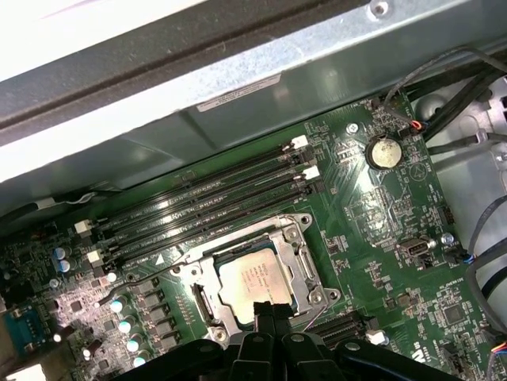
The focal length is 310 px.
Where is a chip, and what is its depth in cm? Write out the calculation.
Pixel: (455, 313)
Edge pixels: (445, 318), (463, 311)
Size in the image = sqrt((463 - 445)^2 + (318 - 311)^2) = 19 px
Actual size ≈ 1.3 cm
Depth = focal length * actual size / size in the image = 310 * 1.3 / 19 = 21.2 cm
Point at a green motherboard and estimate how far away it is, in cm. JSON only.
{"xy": [341, 178], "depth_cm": 21.4}
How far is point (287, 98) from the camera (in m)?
0.14
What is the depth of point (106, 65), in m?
0.06
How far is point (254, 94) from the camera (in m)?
0.12
